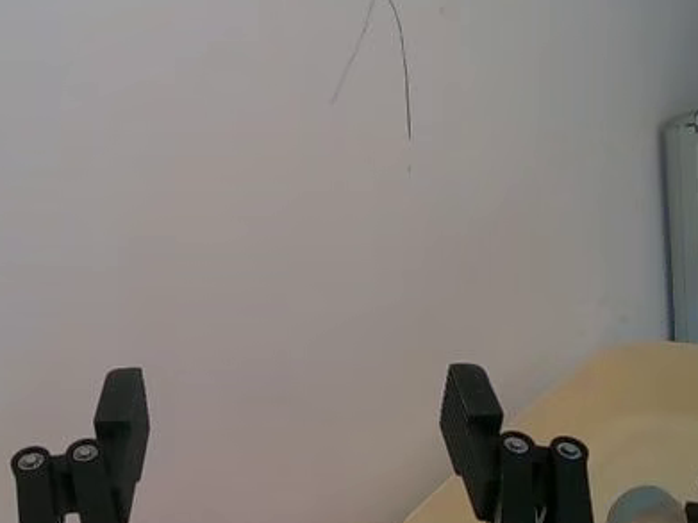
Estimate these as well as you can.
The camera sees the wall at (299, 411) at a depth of 46 cm.
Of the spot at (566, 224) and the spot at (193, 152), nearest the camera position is the spot at (193, 152).
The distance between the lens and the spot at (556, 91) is 68 cm.
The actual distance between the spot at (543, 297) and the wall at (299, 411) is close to 33 cm.
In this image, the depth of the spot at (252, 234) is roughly 43 cm.
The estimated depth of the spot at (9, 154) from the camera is 32 cm.
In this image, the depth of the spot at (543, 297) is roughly 70 cm.
